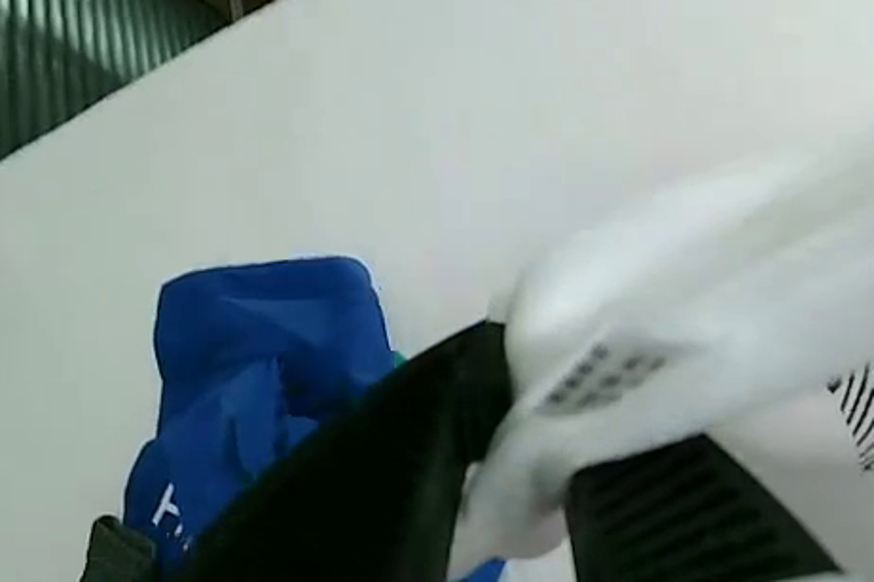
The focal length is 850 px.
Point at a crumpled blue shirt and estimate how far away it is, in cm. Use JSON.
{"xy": [241, 381], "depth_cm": 37.6}
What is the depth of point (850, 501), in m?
0.320
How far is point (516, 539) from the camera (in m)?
0.128
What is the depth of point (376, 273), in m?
0.431
